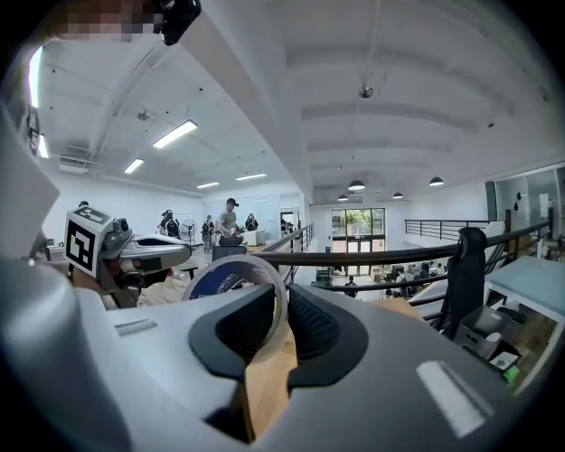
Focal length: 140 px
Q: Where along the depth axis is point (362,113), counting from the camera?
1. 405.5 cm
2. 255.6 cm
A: 2
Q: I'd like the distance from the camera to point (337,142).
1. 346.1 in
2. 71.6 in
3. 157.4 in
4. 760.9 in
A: 3
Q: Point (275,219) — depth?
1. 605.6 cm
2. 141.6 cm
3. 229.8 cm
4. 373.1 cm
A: 1
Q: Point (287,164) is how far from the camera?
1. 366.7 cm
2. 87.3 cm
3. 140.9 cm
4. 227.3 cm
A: 4
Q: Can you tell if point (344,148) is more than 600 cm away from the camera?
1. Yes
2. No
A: 2
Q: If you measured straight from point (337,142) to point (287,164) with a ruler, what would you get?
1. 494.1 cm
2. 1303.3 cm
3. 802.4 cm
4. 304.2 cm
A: 4
